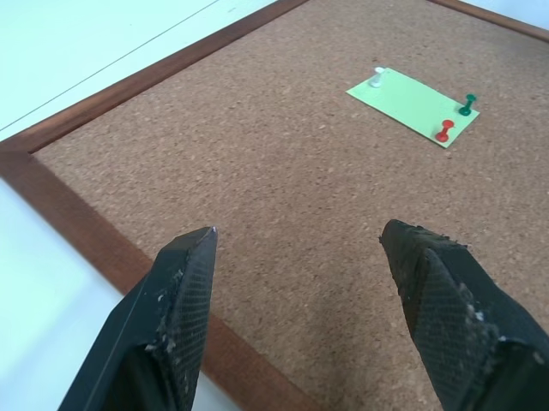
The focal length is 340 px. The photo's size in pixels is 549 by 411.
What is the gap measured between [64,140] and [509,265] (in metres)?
0.243

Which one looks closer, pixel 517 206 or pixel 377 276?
pixel 377 276

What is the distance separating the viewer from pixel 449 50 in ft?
0.906

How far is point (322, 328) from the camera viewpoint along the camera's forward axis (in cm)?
13.8

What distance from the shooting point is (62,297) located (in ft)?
0.474

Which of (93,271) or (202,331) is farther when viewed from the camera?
(93,271)

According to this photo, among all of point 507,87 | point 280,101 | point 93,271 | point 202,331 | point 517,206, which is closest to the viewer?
point 202,331

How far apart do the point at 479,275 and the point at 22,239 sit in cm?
18.6

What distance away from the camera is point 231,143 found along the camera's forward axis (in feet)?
0.649

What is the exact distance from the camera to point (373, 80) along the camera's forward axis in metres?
0.241

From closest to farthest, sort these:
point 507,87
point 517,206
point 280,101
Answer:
point 517,206 → point 280,101 → point 507,87

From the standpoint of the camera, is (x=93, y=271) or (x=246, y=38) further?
(x=246, y=38)

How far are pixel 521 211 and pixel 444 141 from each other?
58 mm

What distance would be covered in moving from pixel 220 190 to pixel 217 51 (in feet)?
0.442

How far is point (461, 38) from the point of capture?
288 mm

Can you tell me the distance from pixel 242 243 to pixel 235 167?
0.048m

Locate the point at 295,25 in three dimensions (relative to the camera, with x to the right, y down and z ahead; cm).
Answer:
(1.9, -15.5, 28.6)

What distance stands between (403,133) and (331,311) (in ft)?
0.420

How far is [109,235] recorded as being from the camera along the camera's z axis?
0.156 metres

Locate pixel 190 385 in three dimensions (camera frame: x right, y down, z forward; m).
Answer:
(-0.018, 0.040, 0.074)

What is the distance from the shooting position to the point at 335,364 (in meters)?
0.130

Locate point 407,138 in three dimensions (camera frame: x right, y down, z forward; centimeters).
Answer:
(8.3, -4.3, 20.9)

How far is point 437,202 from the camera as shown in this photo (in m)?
0.180
